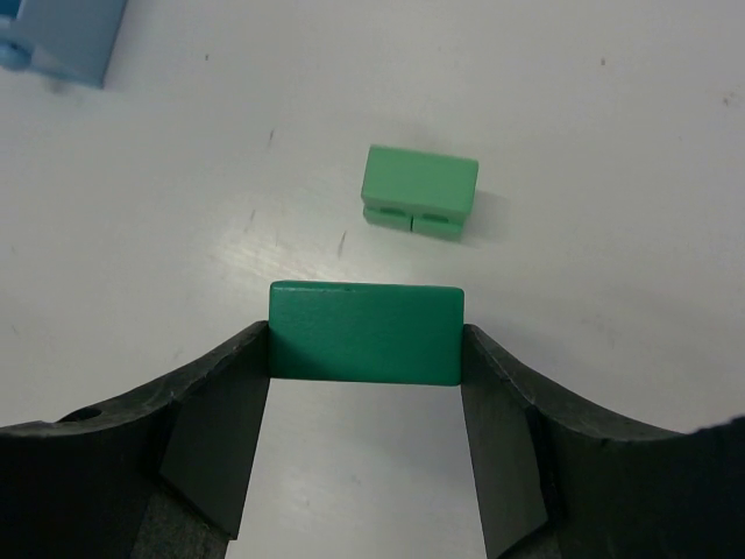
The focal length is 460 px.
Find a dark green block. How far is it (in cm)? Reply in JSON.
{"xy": [366, 333], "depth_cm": 13.9}
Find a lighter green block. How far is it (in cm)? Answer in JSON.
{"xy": [419, 190], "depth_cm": 24.2}
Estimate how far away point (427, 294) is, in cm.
13.9
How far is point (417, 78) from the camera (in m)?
0.31
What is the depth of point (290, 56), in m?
0.31
